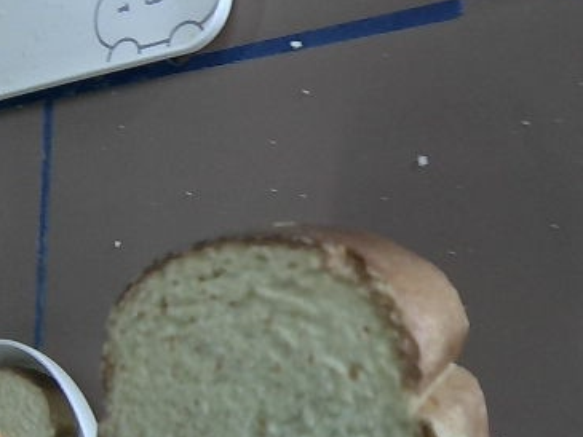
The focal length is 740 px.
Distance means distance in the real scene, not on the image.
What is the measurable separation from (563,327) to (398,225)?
0.095 m

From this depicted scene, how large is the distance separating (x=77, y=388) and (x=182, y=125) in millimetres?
181

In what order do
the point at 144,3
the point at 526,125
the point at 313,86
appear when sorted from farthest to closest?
the point at 144,3 → the point at 313,86 → the point at 526,125

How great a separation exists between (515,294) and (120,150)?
28.4cm

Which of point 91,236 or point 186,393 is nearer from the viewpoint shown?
point 186,393

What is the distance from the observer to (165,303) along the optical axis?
6.63 inches

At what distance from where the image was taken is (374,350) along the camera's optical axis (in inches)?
5.55

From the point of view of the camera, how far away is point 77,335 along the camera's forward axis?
511mm

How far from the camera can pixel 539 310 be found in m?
0.320

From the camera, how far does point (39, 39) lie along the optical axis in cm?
55.9

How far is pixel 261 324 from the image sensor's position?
0.507 feet

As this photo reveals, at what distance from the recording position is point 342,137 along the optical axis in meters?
0.392

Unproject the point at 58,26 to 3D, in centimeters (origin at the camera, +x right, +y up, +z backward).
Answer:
(-16.5, 13.8, -54.7)

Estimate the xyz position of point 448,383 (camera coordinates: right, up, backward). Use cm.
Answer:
(3.1, -3.3, -14.5)

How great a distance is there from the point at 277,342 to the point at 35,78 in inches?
18.17

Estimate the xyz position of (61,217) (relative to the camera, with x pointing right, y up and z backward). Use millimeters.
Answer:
(-158, 1, -531)

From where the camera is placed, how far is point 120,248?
49.2cm

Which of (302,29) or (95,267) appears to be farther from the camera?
(95,267)

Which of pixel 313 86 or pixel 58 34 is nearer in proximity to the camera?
pixel 313 86

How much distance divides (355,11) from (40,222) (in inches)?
11.18

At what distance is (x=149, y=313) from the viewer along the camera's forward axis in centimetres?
17.1

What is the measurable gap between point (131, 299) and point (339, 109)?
0.792 feet

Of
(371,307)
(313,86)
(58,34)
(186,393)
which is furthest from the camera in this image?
(58,34)
